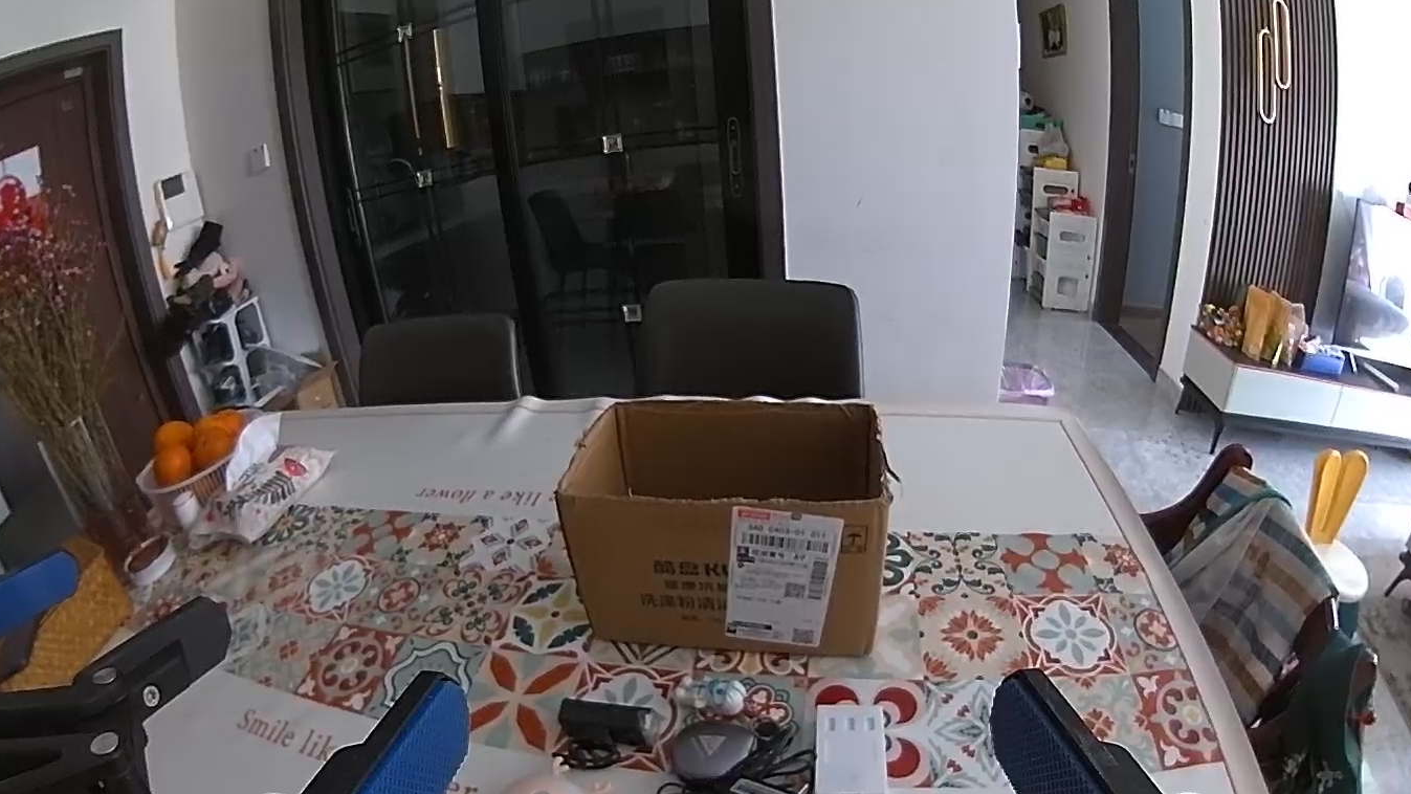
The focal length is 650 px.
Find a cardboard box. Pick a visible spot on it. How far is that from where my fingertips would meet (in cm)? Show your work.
Where the fingertips would meet: at (734, 672), depth ≈ 12.9 cm
Cardboard box: at (705, 516), depth ≈ 44.0 cm
Ahead = object depth − fingertip depth = 44.0 − 12.9 = 31.1 cm
Right of the fingertips ≈ -1.7 cm
Down from the fingertips ≈ -2.1 cm
Straight-line distance = √(ahead² + right² + down²) = √(31.1² + (-1.7)² + (-2.1)²) = 31.2 cm
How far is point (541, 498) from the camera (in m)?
0.735
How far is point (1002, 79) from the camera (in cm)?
124.3
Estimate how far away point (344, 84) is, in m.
1.540
